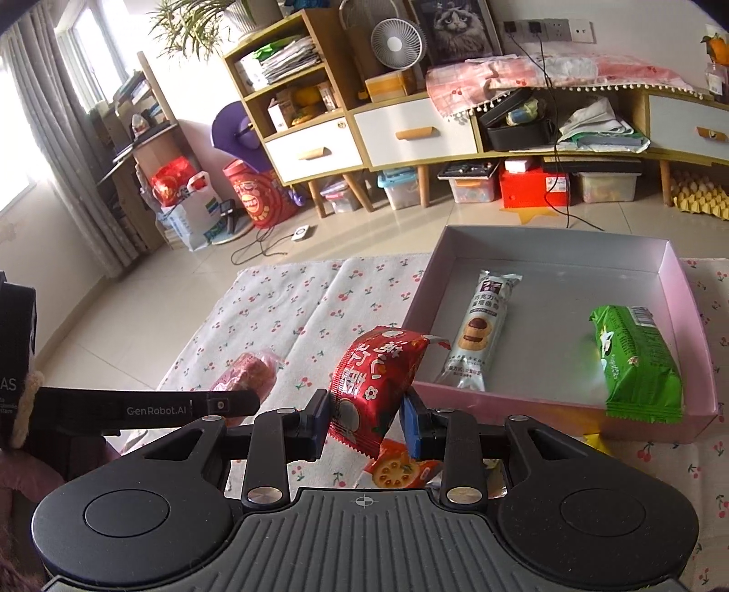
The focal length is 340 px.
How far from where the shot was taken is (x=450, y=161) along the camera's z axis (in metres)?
1.01

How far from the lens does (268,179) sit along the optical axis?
53.57 inches

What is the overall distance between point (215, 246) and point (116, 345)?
28.49 inches

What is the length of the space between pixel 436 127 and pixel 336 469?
37.72 inches

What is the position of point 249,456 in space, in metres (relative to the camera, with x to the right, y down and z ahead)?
(-0.026, 0.032, 0.069)

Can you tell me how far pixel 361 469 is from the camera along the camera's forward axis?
0.24m

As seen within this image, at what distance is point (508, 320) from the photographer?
0.29 meters

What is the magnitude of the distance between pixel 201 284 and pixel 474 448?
153.1 centimetres

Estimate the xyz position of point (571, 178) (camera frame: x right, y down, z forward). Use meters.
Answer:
(0.646, -0.425, 0.867)

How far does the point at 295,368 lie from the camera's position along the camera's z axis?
1.107 feet

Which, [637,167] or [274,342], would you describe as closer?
[274,342]

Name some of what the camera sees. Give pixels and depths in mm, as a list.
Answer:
- green packet (638, 364): 154 mm
- red snack packet (371, 378): 122 mm
- orange cracker packet (396, 469): 218 mm
- pink box (537, 403): 186 mm
- white chocolate-cake bar (485, 330): 255 mm

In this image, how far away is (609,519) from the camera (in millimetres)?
41

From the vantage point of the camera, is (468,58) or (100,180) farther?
(100,180)

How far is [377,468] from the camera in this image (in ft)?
0.73

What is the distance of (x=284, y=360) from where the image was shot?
0.35m

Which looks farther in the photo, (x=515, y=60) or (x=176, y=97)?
(x=176, y=97)

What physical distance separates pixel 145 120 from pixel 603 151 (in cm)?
224.0
